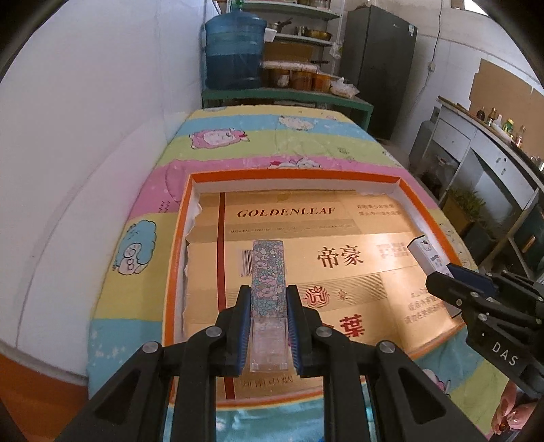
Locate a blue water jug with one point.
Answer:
(235, 51)

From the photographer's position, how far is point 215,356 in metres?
0.065

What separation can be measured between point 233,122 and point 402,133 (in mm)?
2133

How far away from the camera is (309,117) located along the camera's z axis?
50.7cm

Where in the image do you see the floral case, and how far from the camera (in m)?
(267,272), 0.119 m

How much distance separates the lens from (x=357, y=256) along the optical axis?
7.69 inches

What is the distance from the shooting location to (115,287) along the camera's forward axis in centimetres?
15.8

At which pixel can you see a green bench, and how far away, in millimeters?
(290,96), 754 millimeters

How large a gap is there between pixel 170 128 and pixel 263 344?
1.557 ft

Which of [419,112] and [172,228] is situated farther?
[419,112]

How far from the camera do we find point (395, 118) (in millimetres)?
1632

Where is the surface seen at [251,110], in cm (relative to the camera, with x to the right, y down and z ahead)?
(-5.3, -36.5, 51.9)

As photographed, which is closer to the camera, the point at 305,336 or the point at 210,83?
the point at 305,336

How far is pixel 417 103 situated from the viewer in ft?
4.470

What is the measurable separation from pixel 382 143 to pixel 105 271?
240.1 centimetres

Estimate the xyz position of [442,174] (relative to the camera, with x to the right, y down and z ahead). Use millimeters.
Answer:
(1217, -439, 1038)

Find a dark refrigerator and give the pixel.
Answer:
(377, 64)

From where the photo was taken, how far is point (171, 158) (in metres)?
0.318

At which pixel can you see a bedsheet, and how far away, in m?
[237,135], 0.381 m

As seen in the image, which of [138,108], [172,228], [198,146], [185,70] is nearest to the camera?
[172,228]

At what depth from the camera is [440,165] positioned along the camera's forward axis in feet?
3.393

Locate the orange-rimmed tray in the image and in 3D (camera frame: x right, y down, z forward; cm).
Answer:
(177,238), at (-7.8, 0.1, 16.5)

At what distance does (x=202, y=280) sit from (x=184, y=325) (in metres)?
0.043
